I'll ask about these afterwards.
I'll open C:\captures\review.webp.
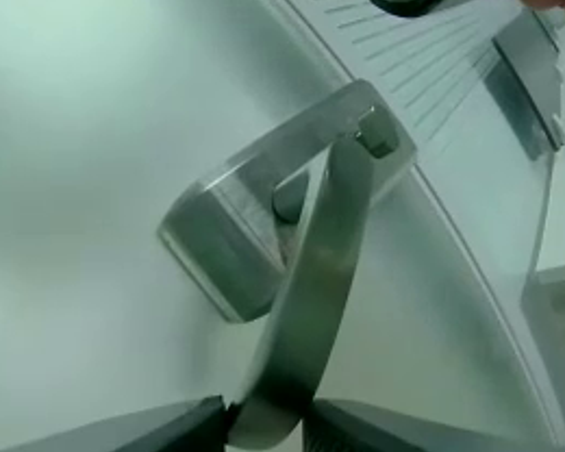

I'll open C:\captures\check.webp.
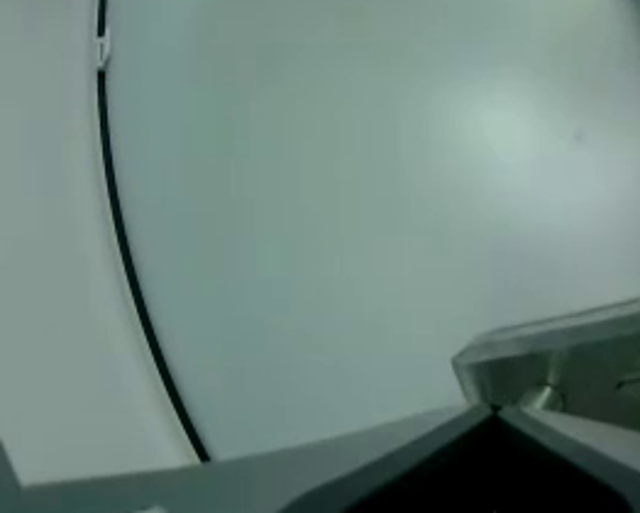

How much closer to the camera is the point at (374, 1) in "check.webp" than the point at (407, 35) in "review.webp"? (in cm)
14.0
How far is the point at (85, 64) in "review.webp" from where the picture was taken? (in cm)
18.0
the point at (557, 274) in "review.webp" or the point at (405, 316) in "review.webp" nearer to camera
point at (405, 316) in "review.webp"
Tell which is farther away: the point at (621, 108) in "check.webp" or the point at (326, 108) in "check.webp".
point at (326, 108) in "check.webp"
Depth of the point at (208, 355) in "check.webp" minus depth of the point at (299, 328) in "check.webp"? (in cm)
14.6
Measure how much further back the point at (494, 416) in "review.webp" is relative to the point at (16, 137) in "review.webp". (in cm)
13.8
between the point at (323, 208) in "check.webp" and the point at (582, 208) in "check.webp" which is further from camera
point at (323, 208) in "check.webp"
